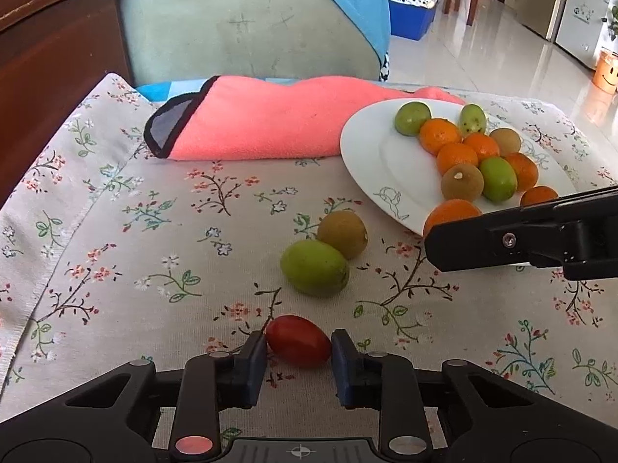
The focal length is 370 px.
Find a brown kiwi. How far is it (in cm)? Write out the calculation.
Pixel: (343, 234)
Endpoints: (324, 217), (366, 246)
Size in pixels = sqrt((366 - 324)^2 + (246 - 217)^2) = 51 px
Real size ≈ 2.8 cm
Distance from the camera = focal length * real size / size in pixels = 370 * 2.8 / 51 = 20.3 cm
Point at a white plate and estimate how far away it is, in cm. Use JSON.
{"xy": [380, 144], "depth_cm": 27.7}
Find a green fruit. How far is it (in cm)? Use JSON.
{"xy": [314, 268], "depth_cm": 18.3}
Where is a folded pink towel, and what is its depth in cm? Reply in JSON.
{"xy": [263, 119], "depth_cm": 27.1}
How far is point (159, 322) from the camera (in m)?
0.181
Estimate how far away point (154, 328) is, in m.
0.179
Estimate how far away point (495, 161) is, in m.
0.234
